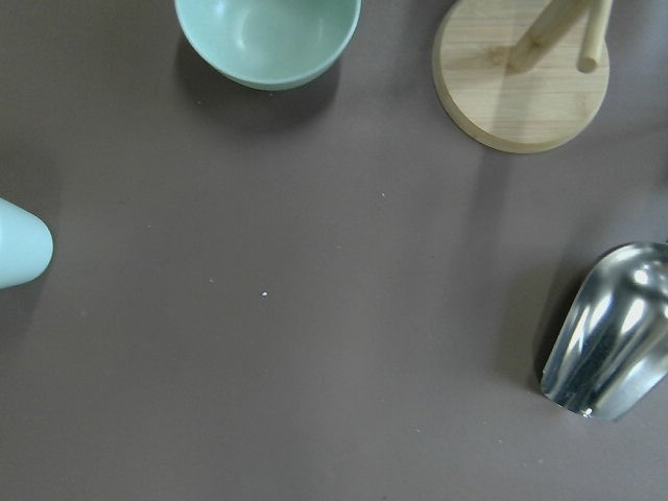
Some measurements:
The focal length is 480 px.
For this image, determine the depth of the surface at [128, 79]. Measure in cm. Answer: 39.7 centimetres
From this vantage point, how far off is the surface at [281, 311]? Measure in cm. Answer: 38.6 centimetres
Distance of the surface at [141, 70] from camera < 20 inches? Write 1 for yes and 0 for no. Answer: 1
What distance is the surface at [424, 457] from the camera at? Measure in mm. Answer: 382 millimetres
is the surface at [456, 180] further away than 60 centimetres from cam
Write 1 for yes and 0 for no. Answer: 0
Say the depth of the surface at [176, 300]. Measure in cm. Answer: 38.3 centimetres
